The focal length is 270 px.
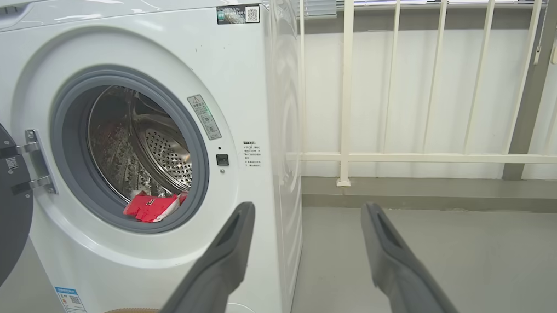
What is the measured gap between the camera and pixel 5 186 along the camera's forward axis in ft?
1.70

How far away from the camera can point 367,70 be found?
1390 mm

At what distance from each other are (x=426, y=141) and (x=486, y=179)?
0.46m

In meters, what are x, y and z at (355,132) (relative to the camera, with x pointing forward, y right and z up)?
(1.452, 0.413, 0.129)

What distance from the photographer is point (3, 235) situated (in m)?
0.50

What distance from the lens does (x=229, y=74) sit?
452mm

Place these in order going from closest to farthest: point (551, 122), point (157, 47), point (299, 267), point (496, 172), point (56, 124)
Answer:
point (157, 47), point (56, 124), point (299, 267), point (551, 122), point (496, 172)

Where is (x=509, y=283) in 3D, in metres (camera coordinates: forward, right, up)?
(0.719, 0.708, -0.385)

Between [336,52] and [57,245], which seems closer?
[57,245]

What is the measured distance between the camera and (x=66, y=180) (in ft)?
1.92

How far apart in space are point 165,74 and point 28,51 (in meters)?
0.25

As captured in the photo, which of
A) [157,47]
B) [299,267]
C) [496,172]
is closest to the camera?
[157,47]

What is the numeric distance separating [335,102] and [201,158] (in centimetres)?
107.8

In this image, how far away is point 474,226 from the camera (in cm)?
105.0

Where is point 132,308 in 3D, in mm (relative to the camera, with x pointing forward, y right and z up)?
(572, -323, -333)

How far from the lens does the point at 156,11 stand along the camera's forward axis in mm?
450

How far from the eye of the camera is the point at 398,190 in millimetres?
1301

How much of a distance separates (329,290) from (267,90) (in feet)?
2.04

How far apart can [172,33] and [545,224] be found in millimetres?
1499

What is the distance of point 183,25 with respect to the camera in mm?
447

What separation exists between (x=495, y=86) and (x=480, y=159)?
39.1 centimetres

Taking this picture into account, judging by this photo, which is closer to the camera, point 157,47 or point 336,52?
point 157,47

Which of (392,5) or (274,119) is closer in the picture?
(274,119)
